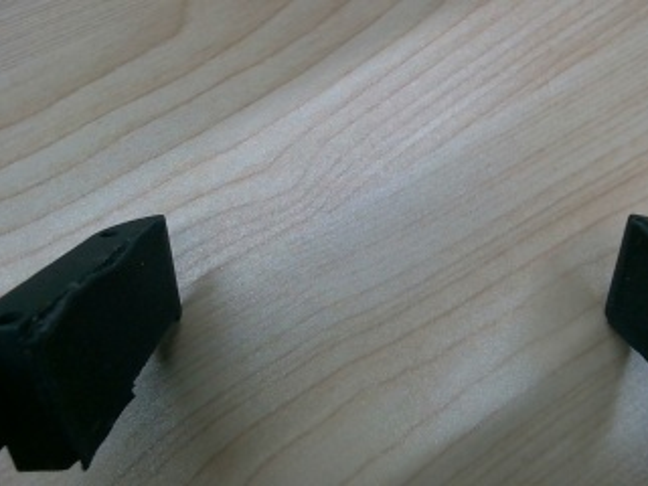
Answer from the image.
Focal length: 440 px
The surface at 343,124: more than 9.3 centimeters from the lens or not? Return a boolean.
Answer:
True
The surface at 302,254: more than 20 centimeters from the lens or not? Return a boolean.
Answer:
False
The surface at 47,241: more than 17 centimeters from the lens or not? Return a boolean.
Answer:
False
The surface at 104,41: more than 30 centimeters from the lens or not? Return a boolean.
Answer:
False
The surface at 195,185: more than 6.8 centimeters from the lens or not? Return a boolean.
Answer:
True
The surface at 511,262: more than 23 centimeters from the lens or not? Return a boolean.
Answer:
False
